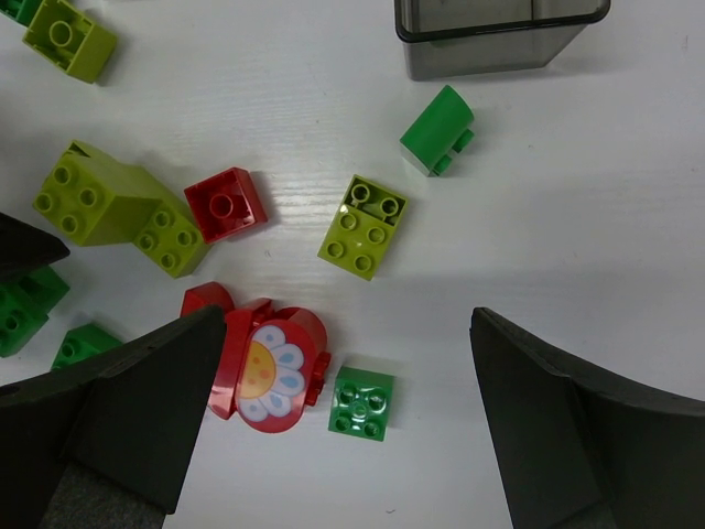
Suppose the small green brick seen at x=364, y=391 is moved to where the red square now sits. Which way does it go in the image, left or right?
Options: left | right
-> left
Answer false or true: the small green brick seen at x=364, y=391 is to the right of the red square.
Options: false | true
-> true
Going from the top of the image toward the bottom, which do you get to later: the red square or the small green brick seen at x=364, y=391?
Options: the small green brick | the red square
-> the small green brick
